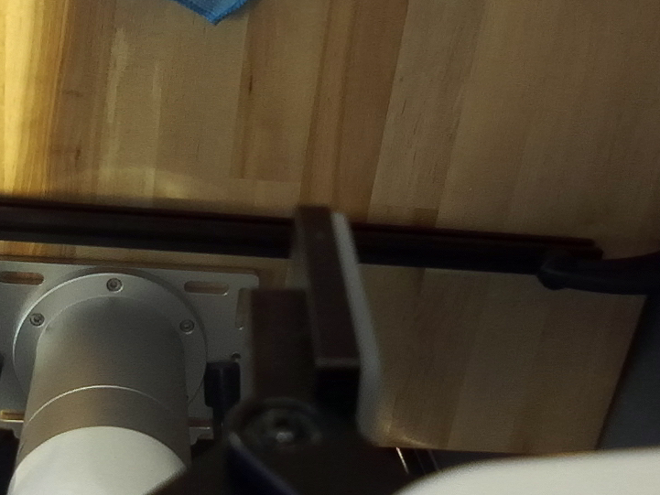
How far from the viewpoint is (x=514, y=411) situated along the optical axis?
0.707 meters

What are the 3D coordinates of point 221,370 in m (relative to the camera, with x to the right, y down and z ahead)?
(-0.071, 0.081, 0.631)

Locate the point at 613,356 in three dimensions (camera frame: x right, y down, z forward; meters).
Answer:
(0.194, 0.076, 0.702)

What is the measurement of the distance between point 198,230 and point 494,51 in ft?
0.680

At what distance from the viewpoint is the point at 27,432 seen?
1.533ft

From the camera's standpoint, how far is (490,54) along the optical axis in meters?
0.598

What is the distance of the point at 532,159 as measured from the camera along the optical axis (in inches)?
24.79

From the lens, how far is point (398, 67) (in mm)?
589

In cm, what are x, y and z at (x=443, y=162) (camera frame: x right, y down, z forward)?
(6.9, -5.3, 62.0)

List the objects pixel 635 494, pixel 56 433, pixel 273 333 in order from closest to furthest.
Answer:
pixel 635 494, pixel 273 333, pixel 56 433

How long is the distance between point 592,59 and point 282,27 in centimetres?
19.0

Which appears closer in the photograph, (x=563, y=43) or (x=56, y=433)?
(x=56, y=433)

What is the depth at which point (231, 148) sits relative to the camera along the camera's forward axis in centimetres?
58.7

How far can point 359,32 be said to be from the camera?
575 mm

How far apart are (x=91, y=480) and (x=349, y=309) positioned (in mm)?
344

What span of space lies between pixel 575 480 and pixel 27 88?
51.9 cm

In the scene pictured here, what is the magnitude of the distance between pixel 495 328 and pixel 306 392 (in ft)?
1.898

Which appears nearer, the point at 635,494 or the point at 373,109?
the point at 635,494

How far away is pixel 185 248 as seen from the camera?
0.589 metres

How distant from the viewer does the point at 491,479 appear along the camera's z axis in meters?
0.078

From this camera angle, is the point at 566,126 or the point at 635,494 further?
the point at 566,126

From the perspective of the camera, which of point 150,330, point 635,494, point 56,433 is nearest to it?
point 635,494

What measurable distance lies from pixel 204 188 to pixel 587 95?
0.241 metres
